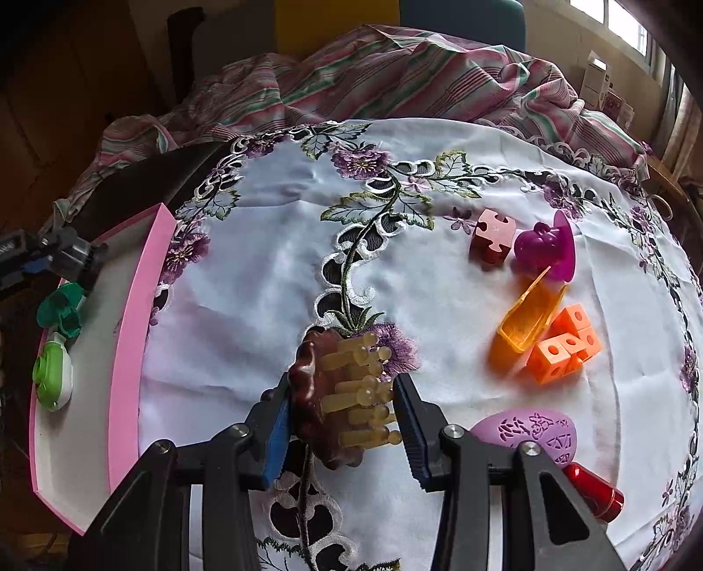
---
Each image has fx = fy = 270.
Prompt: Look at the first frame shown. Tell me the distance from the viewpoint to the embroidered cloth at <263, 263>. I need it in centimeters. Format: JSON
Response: {"value_cm": 20.1}

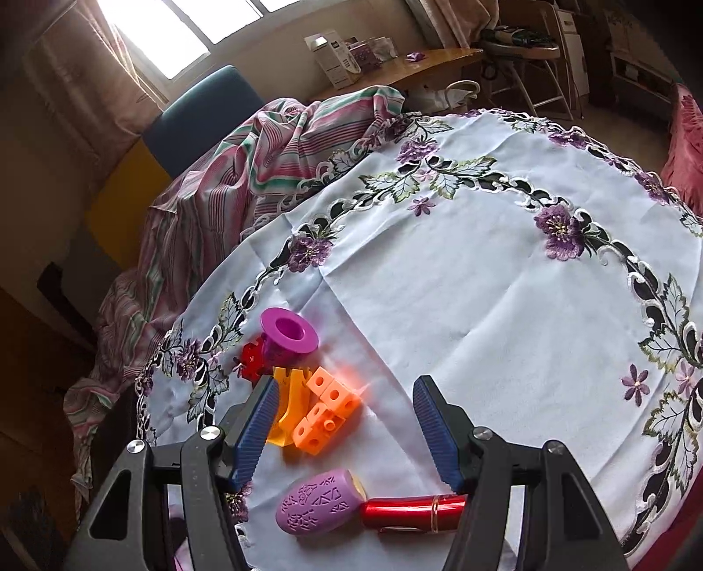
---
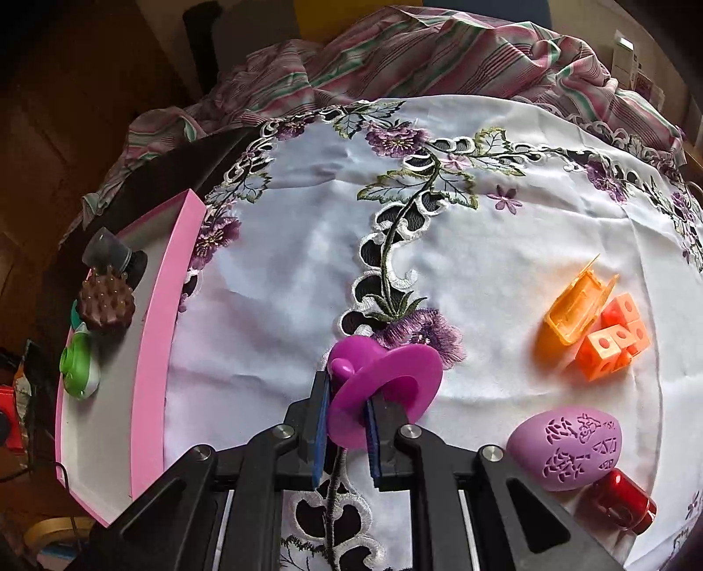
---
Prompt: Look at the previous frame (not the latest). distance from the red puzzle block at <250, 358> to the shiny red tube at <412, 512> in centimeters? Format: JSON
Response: {"value_cm": 21.1}

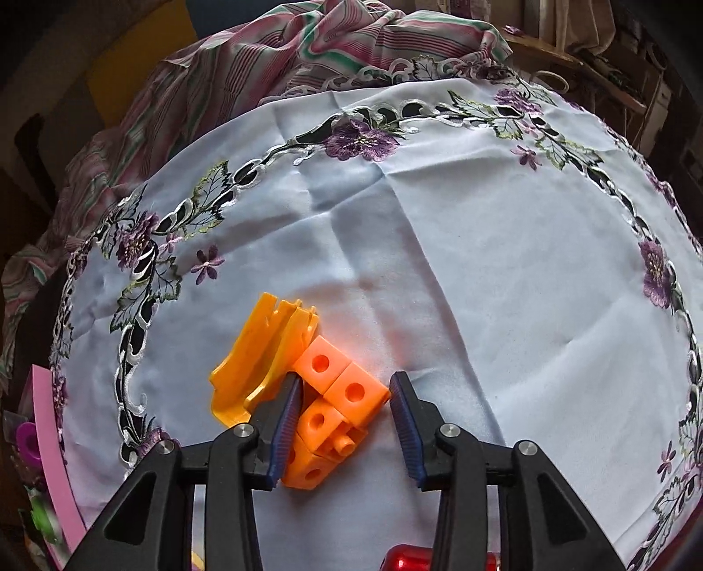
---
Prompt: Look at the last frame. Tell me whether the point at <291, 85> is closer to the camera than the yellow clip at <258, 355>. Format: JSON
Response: {"value": false}

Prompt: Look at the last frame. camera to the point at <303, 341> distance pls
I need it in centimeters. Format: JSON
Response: {"value_cm": 12.8}

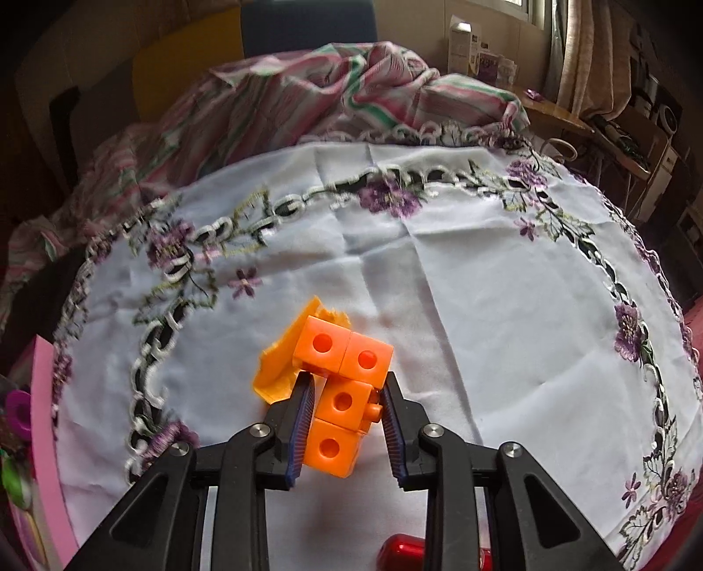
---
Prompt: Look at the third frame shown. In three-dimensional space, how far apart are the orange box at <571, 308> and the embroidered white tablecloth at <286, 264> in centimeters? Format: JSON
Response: {"value_cm": 19.2}

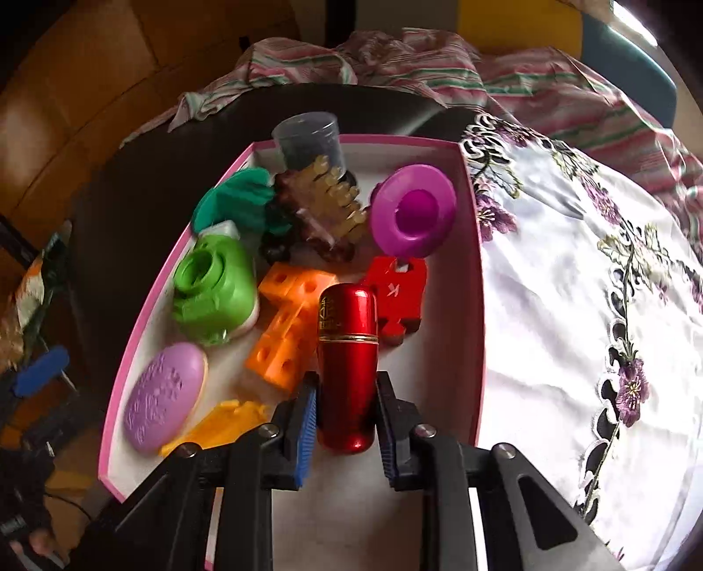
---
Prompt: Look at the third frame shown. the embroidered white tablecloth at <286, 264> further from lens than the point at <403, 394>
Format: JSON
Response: {"value": true}

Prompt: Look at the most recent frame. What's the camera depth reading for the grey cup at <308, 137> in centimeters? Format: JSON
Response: {"value_cm": 14.4}

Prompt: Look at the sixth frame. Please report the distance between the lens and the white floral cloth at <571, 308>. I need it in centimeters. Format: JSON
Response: {"value_cm": 14.2}

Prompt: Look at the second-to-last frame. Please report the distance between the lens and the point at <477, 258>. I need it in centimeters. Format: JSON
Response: {"value_cm": 19.9}

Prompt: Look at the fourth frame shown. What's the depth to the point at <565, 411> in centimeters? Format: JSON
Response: {"value_cm": 9.6}

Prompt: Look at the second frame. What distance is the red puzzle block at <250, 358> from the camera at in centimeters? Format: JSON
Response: {"value_cm": 26.6}

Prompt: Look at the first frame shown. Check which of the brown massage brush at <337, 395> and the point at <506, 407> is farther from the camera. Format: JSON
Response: {"value": "point at <506, 407>"}

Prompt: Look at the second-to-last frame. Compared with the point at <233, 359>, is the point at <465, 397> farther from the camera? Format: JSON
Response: {"value": false}

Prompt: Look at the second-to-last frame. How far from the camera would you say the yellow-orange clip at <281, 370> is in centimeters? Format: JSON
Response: {"value_cm": 14.9}

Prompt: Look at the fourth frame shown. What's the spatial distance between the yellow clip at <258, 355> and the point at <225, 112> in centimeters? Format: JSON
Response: {"value_cm": 36.8}

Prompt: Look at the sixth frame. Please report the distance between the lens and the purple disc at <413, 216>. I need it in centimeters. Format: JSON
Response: {"value_cm": 14.6}

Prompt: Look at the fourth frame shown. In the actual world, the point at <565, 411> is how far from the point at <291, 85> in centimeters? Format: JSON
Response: {"value_cm": 41.0}

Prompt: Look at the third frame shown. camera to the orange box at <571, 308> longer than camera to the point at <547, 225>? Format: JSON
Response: {"value": false}

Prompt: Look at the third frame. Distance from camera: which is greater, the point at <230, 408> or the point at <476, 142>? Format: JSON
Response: {"value": "point at <476, 142>"}

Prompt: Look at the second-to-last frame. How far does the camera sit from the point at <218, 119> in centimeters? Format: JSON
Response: {"value_cm": 36.6}

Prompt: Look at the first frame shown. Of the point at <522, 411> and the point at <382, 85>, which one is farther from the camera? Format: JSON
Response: {"value": "point at <382, 85>"}

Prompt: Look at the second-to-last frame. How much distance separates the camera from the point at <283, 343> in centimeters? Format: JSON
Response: {"value_cm": 14.8}

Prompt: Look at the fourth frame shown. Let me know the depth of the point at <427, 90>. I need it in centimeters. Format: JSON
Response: {"value_cm": 20.1}

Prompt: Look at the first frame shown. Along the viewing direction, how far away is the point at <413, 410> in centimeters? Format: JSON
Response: {"value_cm": 9.0}

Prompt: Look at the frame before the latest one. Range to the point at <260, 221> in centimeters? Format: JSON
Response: {"value_cm": 24.0}

